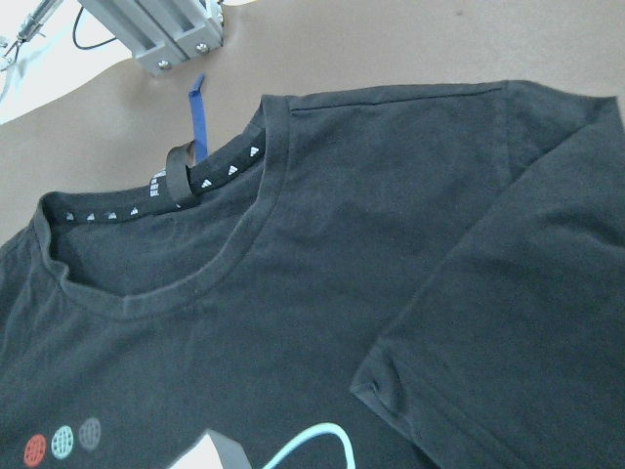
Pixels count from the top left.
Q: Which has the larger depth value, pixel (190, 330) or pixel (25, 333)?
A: pixel (25, 333)
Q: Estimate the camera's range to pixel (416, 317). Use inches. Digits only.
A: 8.9
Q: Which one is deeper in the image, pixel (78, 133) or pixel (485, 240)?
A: pixel (78, 133)
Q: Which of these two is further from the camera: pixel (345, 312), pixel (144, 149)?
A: pixel (144, 149)
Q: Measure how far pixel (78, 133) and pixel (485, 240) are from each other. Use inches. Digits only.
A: 12.6
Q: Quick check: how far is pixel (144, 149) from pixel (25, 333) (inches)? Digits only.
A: 6.0
